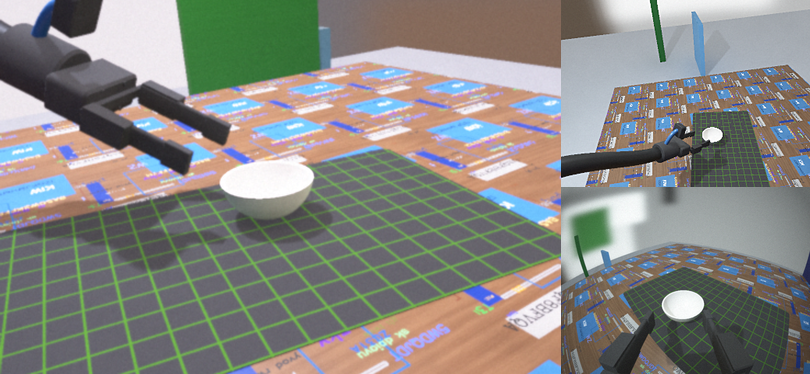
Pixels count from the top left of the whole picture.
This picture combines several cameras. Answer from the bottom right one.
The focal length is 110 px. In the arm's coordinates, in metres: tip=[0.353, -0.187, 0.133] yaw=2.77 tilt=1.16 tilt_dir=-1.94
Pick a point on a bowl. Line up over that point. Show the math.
Bowl: pixel (682, 305)
Spot straight below the gripper: (680, 336)
Offset right in the picture ≈ 0.006 m
Offset up in the picture ≈ 0.081 m
Picture right, in the arm's axes = (cos(yaw), sin(yaw)) = (cos(2.77), sin(2.77)) = (-0.932, 0.363)
Picture up, in the arm's axes = (-sin(yaw), cos(yaw)) = (-0.363, -0.932)
Move = offset right * picture right + offset up * picture up = 0.006 * (-0.932, 0.363) + 0.081 * (-0.363, -0.932) = (-0.035, -0.073) m
Target = tip + move = (0.353, -0.187) + (-0.035, -0.073) = (0.318, -0.260) m
Distance to move = sqrt((-0.035)^2 + (-0.073)^2) = 0.081 m
Lined up before moving (within 0.02 m)? 0.081 >= 0.02, so no
